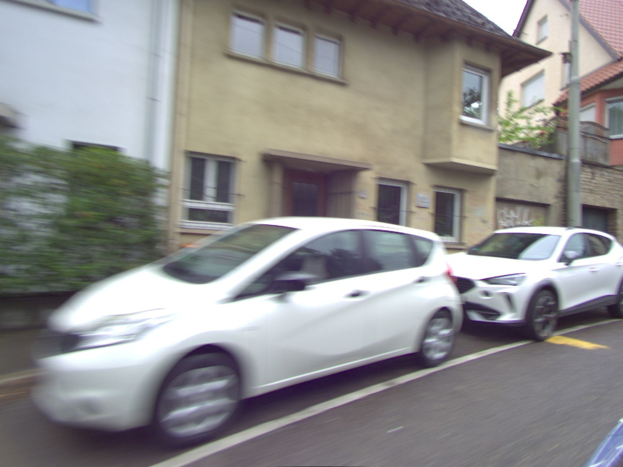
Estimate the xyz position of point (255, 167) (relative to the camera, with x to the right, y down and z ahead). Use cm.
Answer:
(-111, -126, 769)

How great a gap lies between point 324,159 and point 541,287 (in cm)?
430

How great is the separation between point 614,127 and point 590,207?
10.6 ft

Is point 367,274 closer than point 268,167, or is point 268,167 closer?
point 367,274

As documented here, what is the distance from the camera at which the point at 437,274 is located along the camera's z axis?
13.4ft

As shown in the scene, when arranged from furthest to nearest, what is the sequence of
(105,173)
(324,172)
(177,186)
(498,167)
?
(498,167) → (324,172) → (177,186) → (105,173)

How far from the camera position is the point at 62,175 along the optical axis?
15.7 ft

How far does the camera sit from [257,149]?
25.2ft

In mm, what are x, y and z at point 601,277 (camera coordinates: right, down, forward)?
(4495, 658, 5878)

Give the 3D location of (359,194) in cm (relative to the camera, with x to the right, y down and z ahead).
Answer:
(102, -80, 816)

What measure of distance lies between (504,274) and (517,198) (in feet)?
23.9

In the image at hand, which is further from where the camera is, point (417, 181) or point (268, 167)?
point (417, 181)

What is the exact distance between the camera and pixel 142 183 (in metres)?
5.32

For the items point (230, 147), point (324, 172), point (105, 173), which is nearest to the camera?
point (105, 173)

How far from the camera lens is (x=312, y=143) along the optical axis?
8.11 metres

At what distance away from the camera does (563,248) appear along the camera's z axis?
221 inches

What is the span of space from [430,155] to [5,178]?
7983mm

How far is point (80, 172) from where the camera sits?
5188mm

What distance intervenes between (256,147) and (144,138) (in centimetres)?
200

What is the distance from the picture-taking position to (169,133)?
7003mm

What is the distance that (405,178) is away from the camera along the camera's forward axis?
903 cm

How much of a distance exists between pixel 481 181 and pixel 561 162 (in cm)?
392

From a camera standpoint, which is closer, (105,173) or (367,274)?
(367,274)
